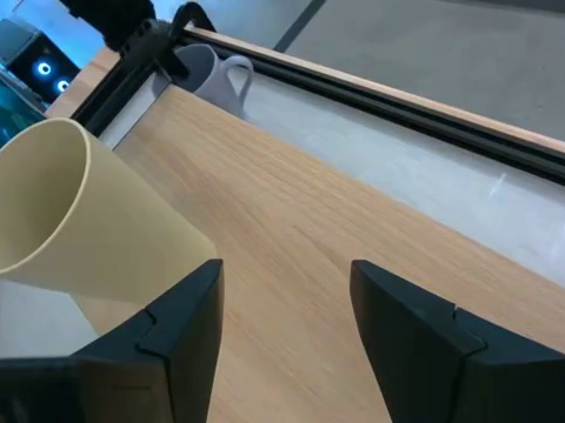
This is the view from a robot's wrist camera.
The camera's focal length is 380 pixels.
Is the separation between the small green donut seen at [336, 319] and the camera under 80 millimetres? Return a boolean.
no small green donut in this image
From the camera's point of view, how much farther is pixel [426, 56] than pixel [134, 240]?
1413 millimetres
Tell me the distance from the viewpoint to the cream cup seen at [64, 223].
141 millimetres
How much distance lies between pixel [552, 126] and pixel [418, 186], point to point?
1183 millimetres
